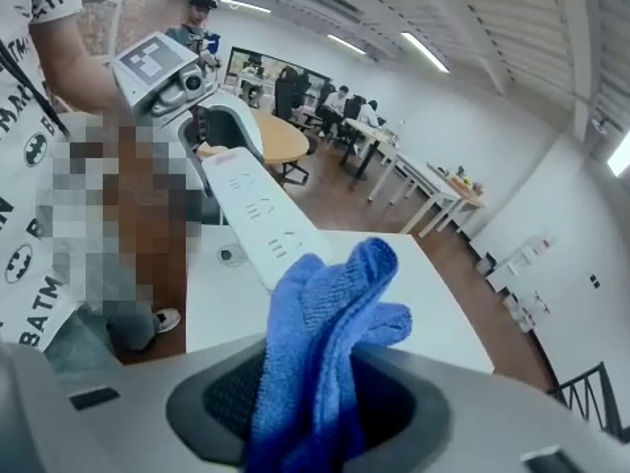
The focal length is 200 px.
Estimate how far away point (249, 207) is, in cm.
15.4
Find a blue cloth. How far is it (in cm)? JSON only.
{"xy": [320, 422], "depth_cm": 6.6}
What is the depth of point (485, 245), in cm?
273.4
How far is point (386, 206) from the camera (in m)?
2.892
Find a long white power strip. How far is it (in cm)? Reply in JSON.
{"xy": [273, 231], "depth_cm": 14.0}
